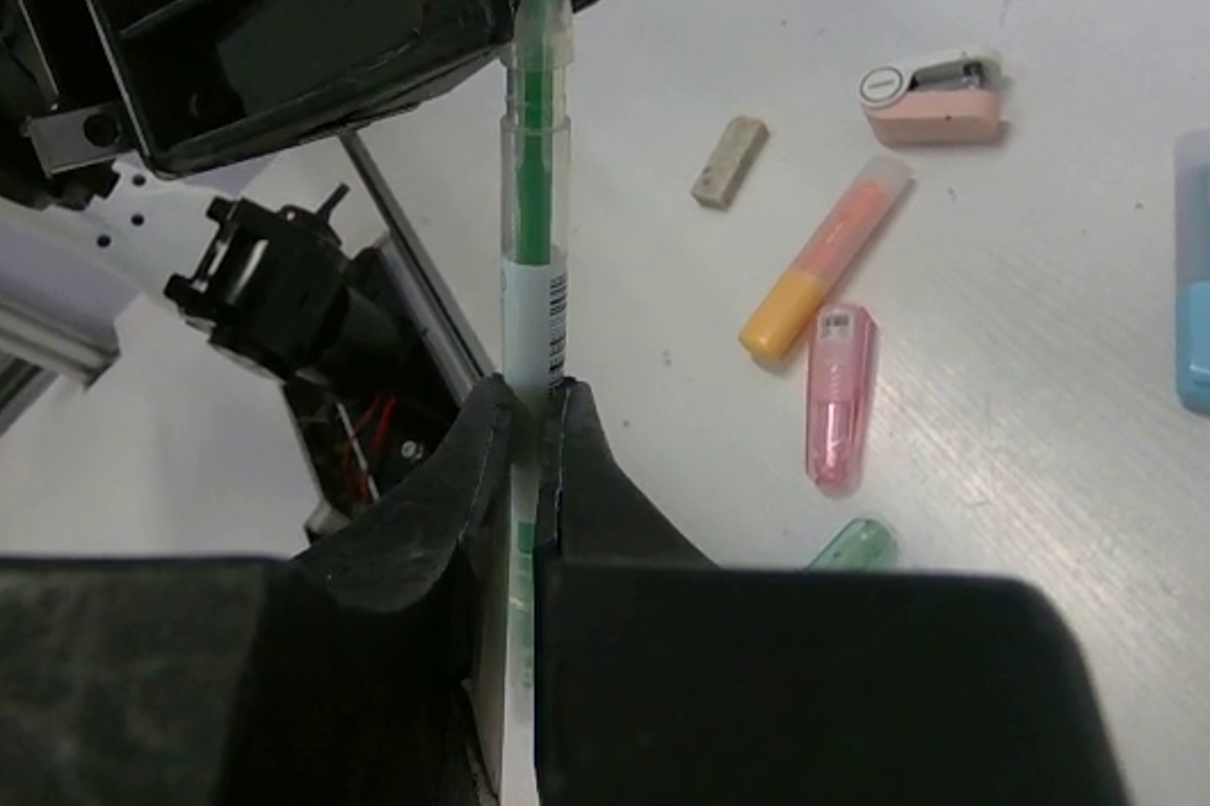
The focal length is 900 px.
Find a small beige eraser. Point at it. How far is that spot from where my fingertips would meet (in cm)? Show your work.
Where the fingertips would meet: at (534, 403), depth ≈ 14.9 cm
Small beige eraser: at (745, 133), depth ≈ 49.8 cm
Forward = object depth - fingertip depth = 49.8 - 14.9 = 34.9 cm
Right of the fingertips ≈ 10.3 cm
Down from the fingertips ≈ -10.5 cm
Distance = √(forward² + right² + down²) = √(34.9² + 10.3² + (-10.5)²) = 37.9 cm
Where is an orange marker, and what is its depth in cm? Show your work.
Pixel: (770, 334)
Edges: (755, 354), (893, 161)
Apparent span = √((893 - 755)² + (354 - 161)²) = 237 px
Actual span ≈ 11.8 cm
Depth = focal length · actual span / apparent span = 900 · 11.8 / 237 = 44.8 cm
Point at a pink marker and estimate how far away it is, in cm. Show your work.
Pixel: (841, 352)
Edges: (831, 494), (845, 305)
Apparent span = √((845 - 831)² + (494 - 305)²) = 190 px
Actual span ≈ 8.5 cm
Depth = focal length · actual span / apparent span = 900 · 8.5 / 190 = 40.3 cm
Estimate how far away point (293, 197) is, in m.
0.743
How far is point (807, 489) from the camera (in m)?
0.394
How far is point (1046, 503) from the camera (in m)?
0.339
